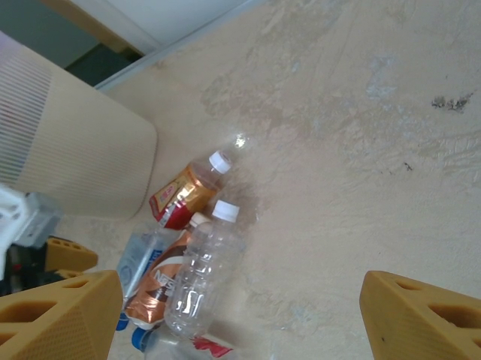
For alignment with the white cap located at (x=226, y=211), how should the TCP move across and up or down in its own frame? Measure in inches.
It's 0.7 in left and 5.1 in down in the gripper's frame.

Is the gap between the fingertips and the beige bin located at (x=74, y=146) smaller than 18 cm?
No

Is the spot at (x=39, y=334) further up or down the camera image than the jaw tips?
The spot at (x=39, y=334) is further down in the camera image.

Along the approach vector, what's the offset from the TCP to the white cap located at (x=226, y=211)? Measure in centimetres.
Close to 23.8 cm.

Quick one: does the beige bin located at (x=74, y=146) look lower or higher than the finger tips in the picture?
The beige bin located at (x=74, y=146) is higher in the picture.

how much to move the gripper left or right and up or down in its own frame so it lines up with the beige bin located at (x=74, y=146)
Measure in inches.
The in-plane displacement from the gripper axis to the beige bin located at (x=74, y=146) amounts to 9.4 in left and 2.9 in down.

